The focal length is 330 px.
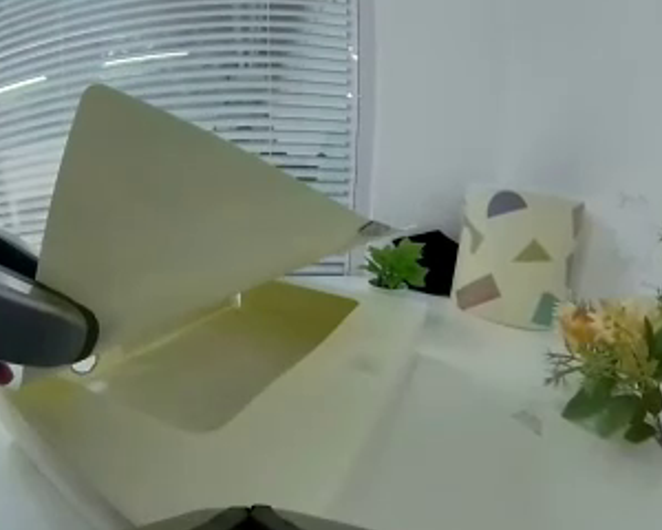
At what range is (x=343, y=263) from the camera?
66.7cm

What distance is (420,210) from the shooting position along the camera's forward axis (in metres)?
0.657

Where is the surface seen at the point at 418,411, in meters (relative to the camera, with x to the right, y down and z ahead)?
(0.075, 0.117, 0.259)

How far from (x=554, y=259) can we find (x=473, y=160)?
0.292m

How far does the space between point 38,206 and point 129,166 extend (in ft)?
2.190

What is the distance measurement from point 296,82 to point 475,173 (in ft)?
1.229

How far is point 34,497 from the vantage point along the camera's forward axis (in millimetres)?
116

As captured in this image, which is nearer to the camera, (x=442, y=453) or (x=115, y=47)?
(x=442, y=453)

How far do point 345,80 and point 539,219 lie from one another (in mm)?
411

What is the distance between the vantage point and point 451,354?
1.215 ft

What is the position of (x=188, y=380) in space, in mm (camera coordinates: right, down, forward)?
(-120, 97, 253)

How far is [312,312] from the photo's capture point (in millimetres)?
361

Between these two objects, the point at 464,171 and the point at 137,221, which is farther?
the point at 464,171

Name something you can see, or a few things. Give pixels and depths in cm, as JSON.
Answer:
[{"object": "pale cream box", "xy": [228, 354], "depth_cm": 30.1}]

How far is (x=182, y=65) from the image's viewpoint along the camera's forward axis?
1.773 ft

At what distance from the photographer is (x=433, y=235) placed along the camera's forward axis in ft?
2.137

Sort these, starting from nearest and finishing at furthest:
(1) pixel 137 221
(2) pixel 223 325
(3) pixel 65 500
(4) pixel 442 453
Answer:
(1) pixel 137 221
(3) pixel 65 500
(4) pixel 442 453
(2) pixel 223 325

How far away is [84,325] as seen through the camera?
0.093 meters
